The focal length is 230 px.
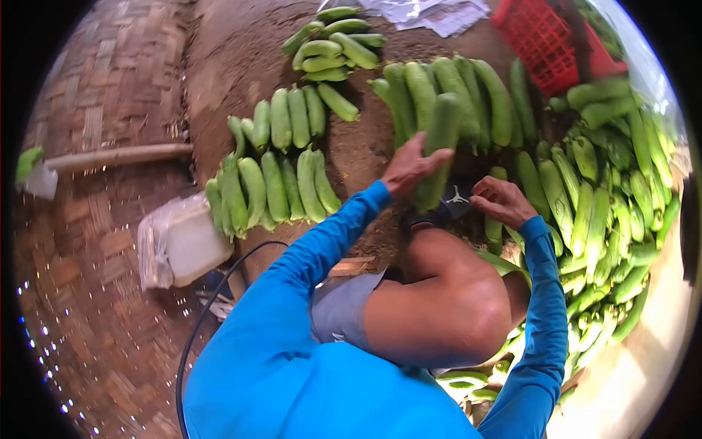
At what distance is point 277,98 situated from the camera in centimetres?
55.3

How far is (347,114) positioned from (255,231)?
0.595 meters

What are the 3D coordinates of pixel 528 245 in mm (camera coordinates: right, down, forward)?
(279, 27, 284)

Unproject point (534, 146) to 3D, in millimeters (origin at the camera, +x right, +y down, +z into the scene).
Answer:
(501, -234, 447)

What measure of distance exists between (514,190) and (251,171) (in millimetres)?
642

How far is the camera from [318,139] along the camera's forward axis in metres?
0.643

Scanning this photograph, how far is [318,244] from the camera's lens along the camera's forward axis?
0.343m

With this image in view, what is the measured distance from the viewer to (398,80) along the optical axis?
46.3cm

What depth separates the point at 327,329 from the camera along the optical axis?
0.338m

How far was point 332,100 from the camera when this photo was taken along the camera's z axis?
1.921 ft

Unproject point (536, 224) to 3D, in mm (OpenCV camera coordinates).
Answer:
(282, -8, 266)

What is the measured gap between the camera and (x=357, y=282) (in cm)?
39.1

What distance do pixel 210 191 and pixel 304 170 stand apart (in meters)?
0.408

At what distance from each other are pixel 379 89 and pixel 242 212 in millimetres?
514

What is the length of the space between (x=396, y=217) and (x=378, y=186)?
1.085 feet

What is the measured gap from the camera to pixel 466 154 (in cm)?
54.3

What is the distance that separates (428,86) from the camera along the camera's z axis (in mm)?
423

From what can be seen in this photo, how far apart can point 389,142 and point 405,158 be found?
0.281m
